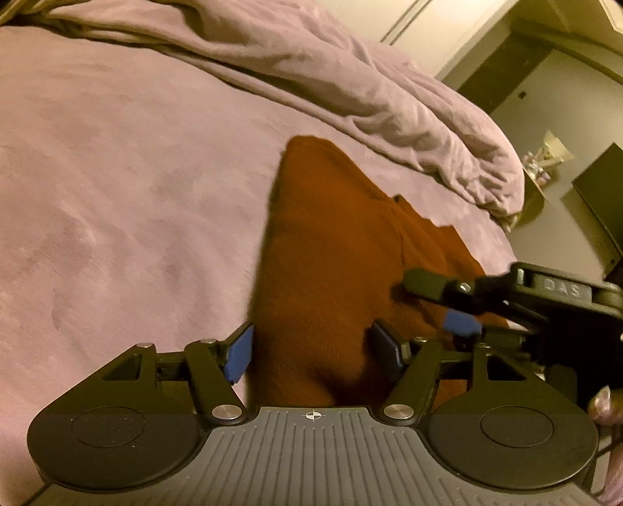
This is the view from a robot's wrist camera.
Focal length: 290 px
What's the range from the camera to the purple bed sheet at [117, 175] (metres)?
It's about 0.180 m away.
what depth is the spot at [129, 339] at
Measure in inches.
Somewhere near 5.0 in.
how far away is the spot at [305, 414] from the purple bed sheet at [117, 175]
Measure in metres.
~0.213 m
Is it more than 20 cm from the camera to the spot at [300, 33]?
yep
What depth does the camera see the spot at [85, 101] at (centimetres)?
I'd estimate 19.5 cm.
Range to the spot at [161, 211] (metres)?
Estimated at 0.187 m.
